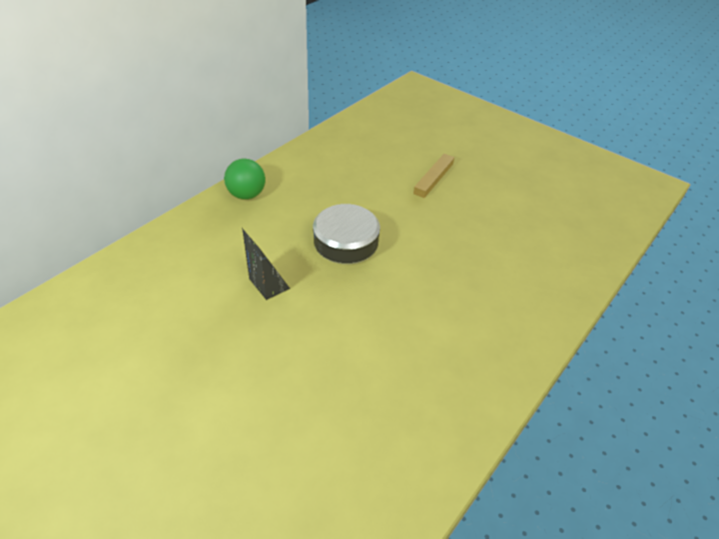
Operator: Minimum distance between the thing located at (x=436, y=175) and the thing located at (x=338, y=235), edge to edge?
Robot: ~0.10 metres
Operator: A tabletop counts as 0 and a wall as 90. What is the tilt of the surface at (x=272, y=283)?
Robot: ~90 deg
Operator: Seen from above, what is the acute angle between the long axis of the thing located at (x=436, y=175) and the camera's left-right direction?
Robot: ~59 deg
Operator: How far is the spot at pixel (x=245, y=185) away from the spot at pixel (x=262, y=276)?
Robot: ~0.17 metres
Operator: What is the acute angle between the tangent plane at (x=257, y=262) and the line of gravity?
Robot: ~0 deg
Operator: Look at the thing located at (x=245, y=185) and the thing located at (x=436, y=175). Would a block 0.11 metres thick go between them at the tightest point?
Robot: yes
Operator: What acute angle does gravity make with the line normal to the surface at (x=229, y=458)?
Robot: ~0 deg
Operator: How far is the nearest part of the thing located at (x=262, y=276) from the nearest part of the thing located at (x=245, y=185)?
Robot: ~0.13 metres
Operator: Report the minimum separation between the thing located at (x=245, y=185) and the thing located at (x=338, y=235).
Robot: ~0.10 metres
